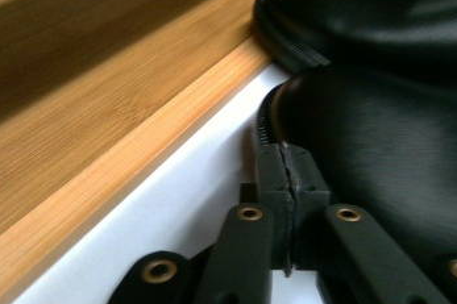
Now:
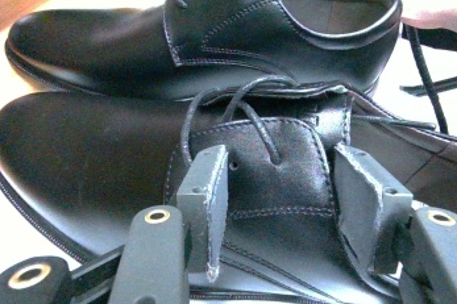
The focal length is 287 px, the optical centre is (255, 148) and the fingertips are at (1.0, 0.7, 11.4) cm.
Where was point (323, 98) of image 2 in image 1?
out of view
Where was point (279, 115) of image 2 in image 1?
out of view
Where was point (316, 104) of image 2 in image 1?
out of view
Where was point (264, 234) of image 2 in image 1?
out of view
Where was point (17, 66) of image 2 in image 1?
[265, 26]
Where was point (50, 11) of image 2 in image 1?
out of view
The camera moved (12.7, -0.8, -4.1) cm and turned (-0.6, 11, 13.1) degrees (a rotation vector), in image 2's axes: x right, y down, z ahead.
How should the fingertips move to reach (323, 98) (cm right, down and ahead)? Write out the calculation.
Match in image 1: out of view, so can't triangulate
Depth ≈ 11.1 cm
Right of the camera = (x − centre x) × depth ÷ focal length = (323 − 255) × 11.1 ÷ 287 = 2.6 cm
Down from the camera = (y − centre y) × depth ÷ focal length = (98 − 148) × 11.1 ÷ 287 = -1.9 cm
From the fingertips = (right, down, depth) − fingertips = (2.6, -1.9, 11.1) − (1.0, 0.7, 11.4) = (1.6, -2.6, -0.3) cm
Is that point where the fingertips would close? no
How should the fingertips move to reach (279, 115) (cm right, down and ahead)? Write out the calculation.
Match in image 1: out of view, so can't triangulate
Depth ≈ 11.1 cm
Right of the camera = (x − centre x) × depth ÷ focal length = (279 − 255) × 11.1 ÷ 287 = 0.9 cm
Down from the camera = (y − centre y) × depth ÷ focal length = (115 − 148) × 11.1 ÷ 287 = -1.3 cm
From the fingertips = (right, down, depth) − fingertips = (0.9, -1.3, 11.1) − (1.0, 0.7, 11.4) = (-0.1, -2.0, -0.3) cm
Is that point where the fingertips would close? no
